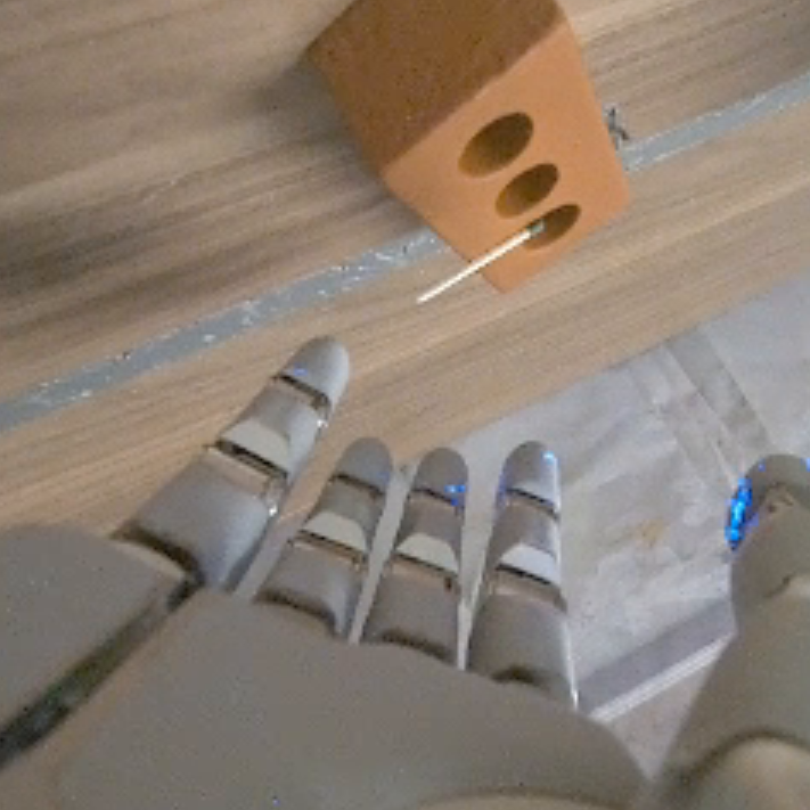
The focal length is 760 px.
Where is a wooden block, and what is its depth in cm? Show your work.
Position in the image: (449, 56)
Endpoints: (370, 166), (577, 39)
Size in pixels = √((577 − 370)² + (166 − 39)²) = 243 px
Actual size ≈ 5.3 cm
Distance from the camera = focal length × actual size ÷ size in pixels = 760 × 5.3 ÷ 243 = 16.6 cm
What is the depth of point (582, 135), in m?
0.21
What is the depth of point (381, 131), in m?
0.18
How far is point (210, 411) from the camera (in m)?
0.32
